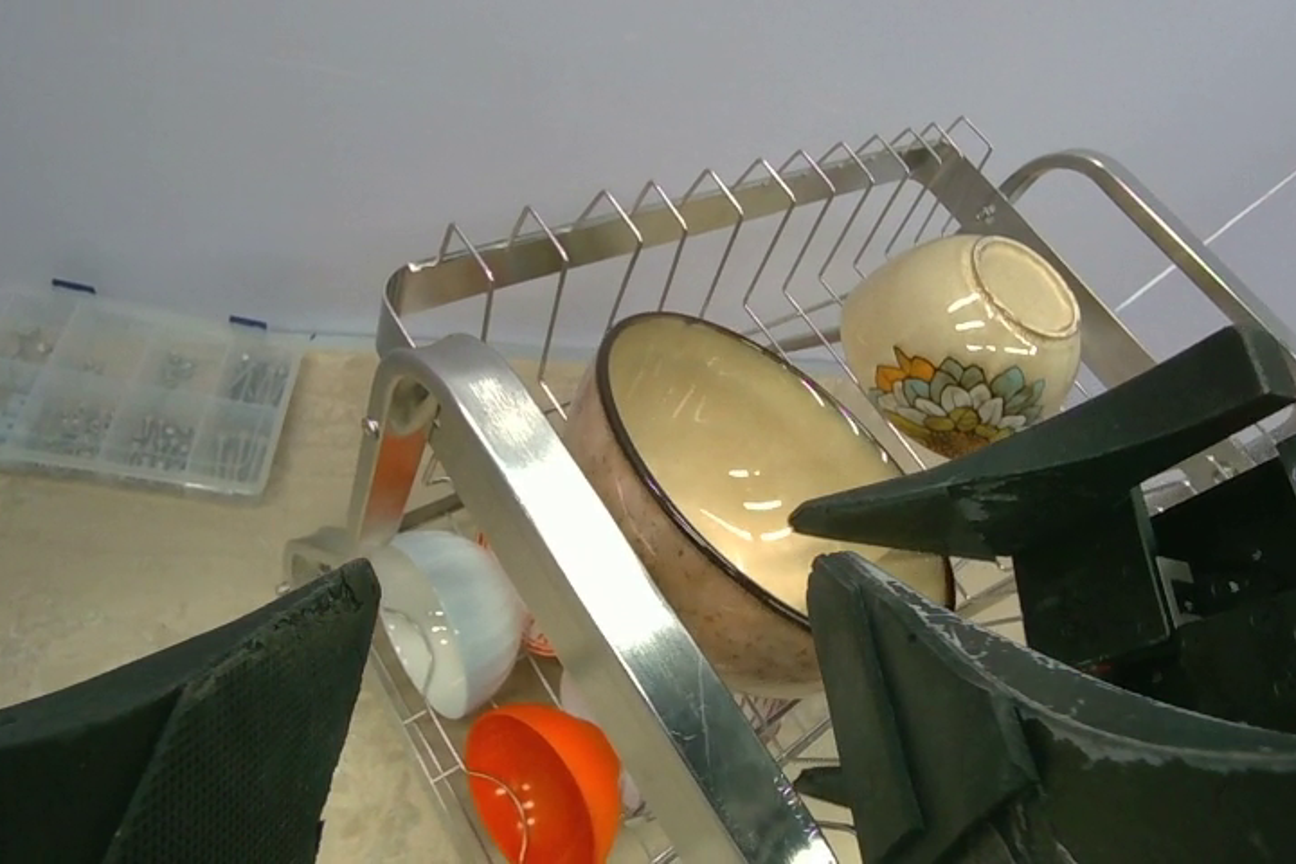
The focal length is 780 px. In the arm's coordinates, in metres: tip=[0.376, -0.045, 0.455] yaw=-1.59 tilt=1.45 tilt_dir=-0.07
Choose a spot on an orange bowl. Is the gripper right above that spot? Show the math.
Orange bowl: pixel (542, 764)
Spot straight below the gripper: (546, 645)
Gap right in the image ≈ 0.074 m
Gap up in the image ≈ 0.037 m (as if seen from straight overhead; perspective puts the point's pixel below the landing spot)
Image right, in the arm's axes = (cos(yaw), sin(yaw)) = (cos(-1.59), sin(-1.59)) = (-0.019, -1.000)
Image up, in the arm's axes = (-sin(yaw), cos(yaw)) = (1.000, -0.019)
Move = gap right × image right + gap up × image up = 0.074 × (-0.019, -1.000) + 0.037 × (1.000, -0.019) = (0.036, -0.075) m
Target = tip + move = (0.376, -0.045) + (0.036, -0.075) = (0.412, -0.120) m
Length of the move = √(0.036² + (-0.075)²) = 0.083 m
Lined up (within 0.02 m)? 0.083 ≥ 0.02, so no
